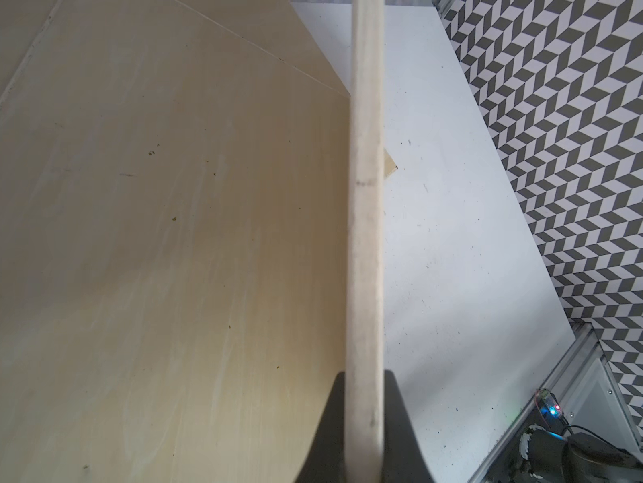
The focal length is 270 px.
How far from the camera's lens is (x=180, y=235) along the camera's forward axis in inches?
10.02

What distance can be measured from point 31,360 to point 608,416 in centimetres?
90.4

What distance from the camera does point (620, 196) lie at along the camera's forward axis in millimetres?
482

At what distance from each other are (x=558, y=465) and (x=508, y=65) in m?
0.675

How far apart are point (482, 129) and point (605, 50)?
0.217 m

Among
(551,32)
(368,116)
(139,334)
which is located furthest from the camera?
(551,32)

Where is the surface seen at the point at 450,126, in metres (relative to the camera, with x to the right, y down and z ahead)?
(0.279, -0.231, 0.572)

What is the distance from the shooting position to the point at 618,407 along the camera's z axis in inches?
21.66

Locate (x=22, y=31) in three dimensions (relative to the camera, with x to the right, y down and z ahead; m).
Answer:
(-0.248, -0.163, 0.239)

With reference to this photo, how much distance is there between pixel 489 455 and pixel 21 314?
55.6cm

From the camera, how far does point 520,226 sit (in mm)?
592

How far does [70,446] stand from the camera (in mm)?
194

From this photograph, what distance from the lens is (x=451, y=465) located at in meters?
0.356

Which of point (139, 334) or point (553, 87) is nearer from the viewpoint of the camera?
point (139, 334)

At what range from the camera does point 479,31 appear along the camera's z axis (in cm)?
58.9

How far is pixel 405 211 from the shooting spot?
452 millimetres

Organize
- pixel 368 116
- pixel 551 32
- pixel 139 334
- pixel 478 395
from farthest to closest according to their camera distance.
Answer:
pixel 551 32, pixel 478 395, pixel 139 334, pixel 368 116

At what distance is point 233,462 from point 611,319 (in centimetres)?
77.0

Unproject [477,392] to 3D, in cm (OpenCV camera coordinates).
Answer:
(24.5, 22.1, 40.9)

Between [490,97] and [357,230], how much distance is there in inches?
28.73

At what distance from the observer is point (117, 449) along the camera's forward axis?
20.3cm

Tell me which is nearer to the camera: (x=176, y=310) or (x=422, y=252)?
(x=176, y=310)

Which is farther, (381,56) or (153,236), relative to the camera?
(153,236)
